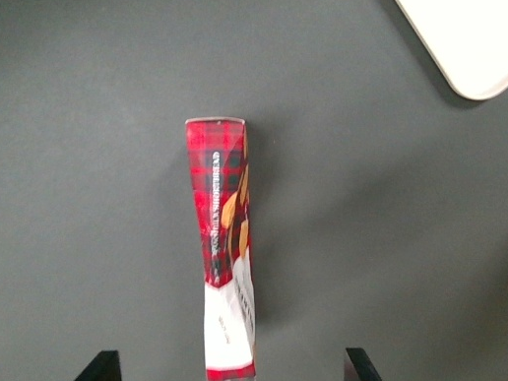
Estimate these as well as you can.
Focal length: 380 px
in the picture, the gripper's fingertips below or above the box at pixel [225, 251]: below
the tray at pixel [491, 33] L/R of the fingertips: right
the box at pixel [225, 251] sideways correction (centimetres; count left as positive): 1.1
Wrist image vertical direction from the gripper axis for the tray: up
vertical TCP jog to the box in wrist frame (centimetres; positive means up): 1.7
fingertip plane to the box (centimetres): 12.4
